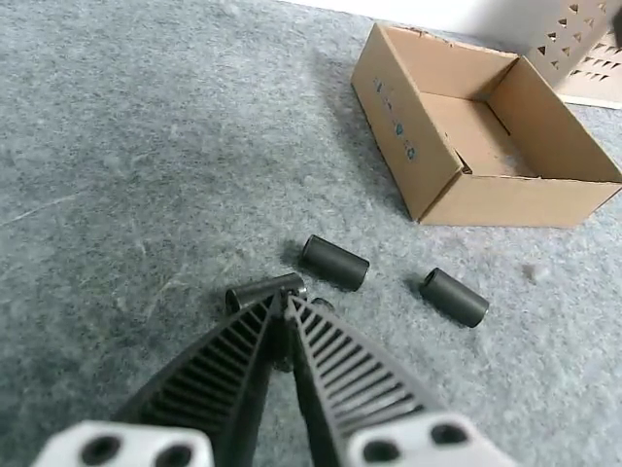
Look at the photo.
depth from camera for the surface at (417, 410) approximately 0.082 m
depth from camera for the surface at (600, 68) approximately 0.470 m
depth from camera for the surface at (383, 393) approximately 0.088 m
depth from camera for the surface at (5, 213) approximately 0.194 m
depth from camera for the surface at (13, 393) approximately 0.154 m
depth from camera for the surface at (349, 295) approximately 0.230 m
